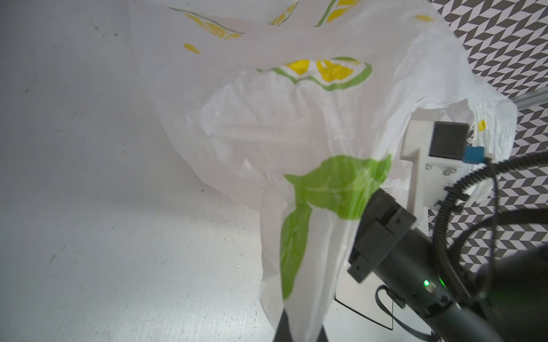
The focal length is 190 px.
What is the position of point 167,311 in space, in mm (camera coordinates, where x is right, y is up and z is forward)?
(-135, -138, 215)

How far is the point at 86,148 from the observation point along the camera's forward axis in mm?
194

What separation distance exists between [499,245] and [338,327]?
0.593 meters

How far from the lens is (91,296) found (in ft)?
0.598

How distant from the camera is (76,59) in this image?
19.8 cm

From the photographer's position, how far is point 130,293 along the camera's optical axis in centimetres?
19.9

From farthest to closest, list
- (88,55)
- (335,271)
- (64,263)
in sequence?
1. (88,55)
2. (64,263)
3. (335,271)

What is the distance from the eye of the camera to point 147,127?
22.6 cm

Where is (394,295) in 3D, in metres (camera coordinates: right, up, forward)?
(0.096, -0.095, 0.171)

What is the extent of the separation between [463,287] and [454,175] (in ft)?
0.253

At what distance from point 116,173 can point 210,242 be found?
0.416 ft

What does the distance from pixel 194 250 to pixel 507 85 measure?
0.888 metres

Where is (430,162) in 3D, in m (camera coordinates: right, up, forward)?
(0.118, 0.015, 0.158)

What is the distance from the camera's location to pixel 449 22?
44.9 cm

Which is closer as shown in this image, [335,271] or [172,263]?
[335,271]

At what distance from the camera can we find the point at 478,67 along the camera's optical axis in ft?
1.732

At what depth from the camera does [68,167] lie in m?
0.185

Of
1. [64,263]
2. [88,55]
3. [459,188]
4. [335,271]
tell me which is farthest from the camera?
[88,55]

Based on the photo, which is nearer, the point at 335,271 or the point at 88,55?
the point at 335,271

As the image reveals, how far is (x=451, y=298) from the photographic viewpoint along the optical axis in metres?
0.138

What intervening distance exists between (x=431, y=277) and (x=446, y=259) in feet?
0.056

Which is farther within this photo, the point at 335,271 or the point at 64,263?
the point at 64,263

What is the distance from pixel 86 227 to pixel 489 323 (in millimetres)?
342
